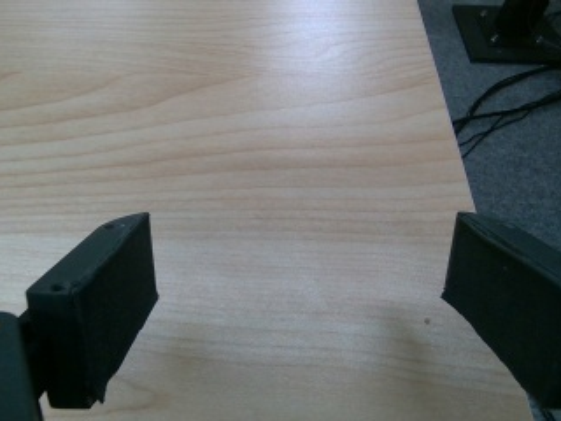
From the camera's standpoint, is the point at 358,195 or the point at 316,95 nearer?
the point at 358,195

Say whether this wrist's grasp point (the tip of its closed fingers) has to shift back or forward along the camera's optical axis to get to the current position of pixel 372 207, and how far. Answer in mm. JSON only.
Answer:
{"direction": "forward", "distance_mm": 26}

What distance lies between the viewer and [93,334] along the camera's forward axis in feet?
0.215

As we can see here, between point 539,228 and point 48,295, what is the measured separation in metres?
1.055

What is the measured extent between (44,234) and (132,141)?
49mm

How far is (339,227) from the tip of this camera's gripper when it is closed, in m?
0.027

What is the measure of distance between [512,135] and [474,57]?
0.309m

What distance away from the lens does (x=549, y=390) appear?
0.223ft

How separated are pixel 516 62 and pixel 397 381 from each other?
1.385m

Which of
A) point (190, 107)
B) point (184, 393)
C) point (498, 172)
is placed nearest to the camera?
point (184, 393)

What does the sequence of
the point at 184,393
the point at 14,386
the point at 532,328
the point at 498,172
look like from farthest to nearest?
the point at 498,172 > the point at 184,393 > the point at 532,328 > the point at 14,386

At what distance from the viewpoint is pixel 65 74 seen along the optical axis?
0.575 feet

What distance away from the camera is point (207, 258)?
12.7cm

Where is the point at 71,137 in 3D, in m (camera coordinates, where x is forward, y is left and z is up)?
(0.155, 0.087, 0.030)

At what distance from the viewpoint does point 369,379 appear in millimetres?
109

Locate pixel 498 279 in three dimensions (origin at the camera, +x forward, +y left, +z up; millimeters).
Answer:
(79, -44, -14)

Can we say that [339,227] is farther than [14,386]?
Yes

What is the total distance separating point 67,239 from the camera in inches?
5.13

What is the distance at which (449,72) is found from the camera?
1.183 meters

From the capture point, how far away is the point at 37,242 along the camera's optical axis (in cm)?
13.0

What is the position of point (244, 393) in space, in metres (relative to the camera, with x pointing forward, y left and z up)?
(0.106, 0.010, -0.051)

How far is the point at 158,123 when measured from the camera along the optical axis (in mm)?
159

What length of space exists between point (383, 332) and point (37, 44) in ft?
0.681

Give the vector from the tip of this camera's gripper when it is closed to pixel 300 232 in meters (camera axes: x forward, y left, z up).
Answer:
(0.021, -0.001, -0.001)

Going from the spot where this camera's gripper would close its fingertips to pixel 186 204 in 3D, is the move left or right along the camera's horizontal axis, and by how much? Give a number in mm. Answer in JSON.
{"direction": "left", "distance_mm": 40}

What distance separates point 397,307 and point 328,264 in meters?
0.025

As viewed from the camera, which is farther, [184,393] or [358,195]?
[358,195]
